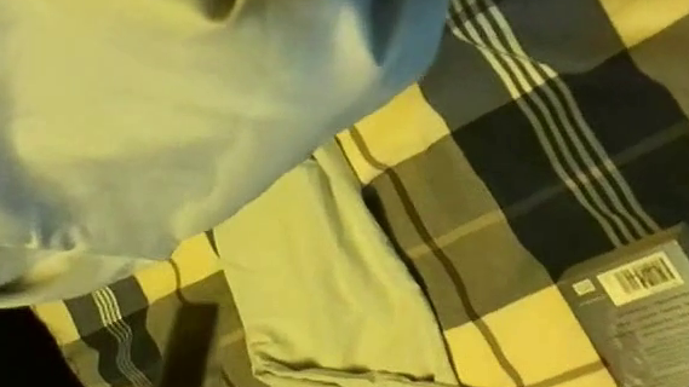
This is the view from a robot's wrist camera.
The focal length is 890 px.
> How far away from the viewer does point x=417, y=383 sit? No need to be exact.
Roughly 34 inches.
> How far away from the viewer does point x=45, y=157 sit? No need to be exact.
Roughly 12 inches.
> How far away from the viewer does point x=26, y=296 sit? No need to be exact.
Roughly 15 inches.
> How far away from the viewer does point x=327, y=236 sit? No need to be exact.
Roughly 33 inches.
